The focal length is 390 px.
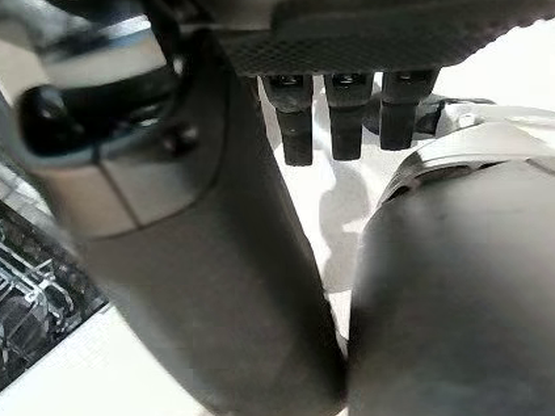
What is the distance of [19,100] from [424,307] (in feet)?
0.213

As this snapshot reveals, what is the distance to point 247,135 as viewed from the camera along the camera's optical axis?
5.9cm

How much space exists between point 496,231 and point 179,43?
0.211 ft

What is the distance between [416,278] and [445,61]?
0.145 feet

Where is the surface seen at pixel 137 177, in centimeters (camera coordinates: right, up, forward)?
(-1.7, 0.3, 5.0)

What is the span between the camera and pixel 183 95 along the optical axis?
0.051 m

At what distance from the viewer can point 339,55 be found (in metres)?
0.078

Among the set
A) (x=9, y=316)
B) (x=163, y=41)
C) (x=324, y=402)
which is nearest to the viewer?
(x=163, y=41)

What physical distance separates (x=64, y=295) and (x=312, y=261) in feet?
1.784

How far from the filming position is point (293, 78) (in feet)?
0.395

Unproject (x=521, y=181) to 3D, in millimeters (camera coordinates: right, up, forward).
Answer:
(61, 7, 95)

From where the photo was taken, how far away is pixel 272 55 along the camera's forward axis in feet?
0.258

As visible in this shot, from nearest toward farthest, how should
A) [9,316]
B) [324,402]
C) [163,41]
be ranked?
[163,41], [324,402], [9,316]

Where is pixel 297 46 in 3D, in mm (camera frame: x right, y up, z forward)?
(4, 29, 74)

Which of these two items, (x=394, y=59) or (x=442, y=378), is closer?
(x=442, y=378)

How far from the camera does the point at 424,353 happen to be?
0.190ft

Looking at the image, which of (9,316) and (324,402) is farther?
(9,316)

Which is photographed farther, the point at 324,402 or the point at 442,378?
the point at 324,402

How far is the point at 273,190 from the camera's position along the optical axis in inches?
2.50

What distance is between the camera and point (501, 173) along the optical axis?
0.347 feet

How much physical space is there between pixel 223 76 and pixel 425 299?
1.91 inches

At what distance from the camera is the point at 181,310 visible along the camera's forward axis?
2.48 inches
